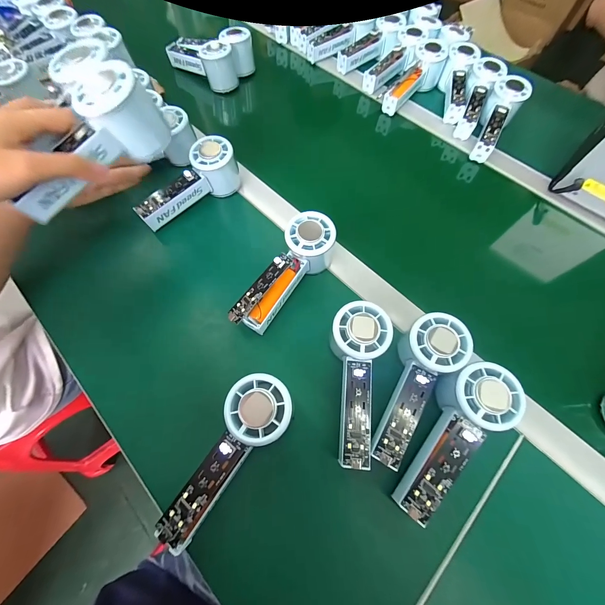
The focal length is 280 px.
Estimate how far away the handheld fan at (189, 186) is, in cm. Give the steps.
Edges: (133, 209), (236, 159)
Real size ≈ 15.4 cm
Size in the image = √((236 − 133)² + (209 − 159)²) = 114 px
Depth = focal length × real size / size in the image = 280 × 15.4 / 114 = 37.8 cm
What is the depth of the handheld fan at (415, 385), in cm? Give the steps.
Edges: (459, 319), (371, 456)
Real size ≈ 16.3 cm
Size in the image = √((459 − 371)² + (456 − 319)²) = 163 px
Depth = focal length × real size / size in the image = 280 × 16.3 / 163 = 28.0 cm
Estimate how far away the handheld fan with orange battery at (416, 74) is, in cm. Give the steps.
Edges: (441, 41), (389, 116)
Real size ≈ 17.1 cm
Size in the image = √((441 − 389)² + (116 − 41)²) = 91 px
Depth = focal length × real size / size in the image = 280 × 17.1 / 91 = 52.6 cm
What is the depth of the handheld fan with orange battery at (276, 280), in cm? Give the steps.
Edges: (327, 217), (251, 330)
Real size ≈ 15.8 cm
Size in the image = √((327 − 251)² + (330 − 217)²) = 136 px
Depth = focal length × real size / size in the image = 280 × 15.8 / 136 = 32.5 cm
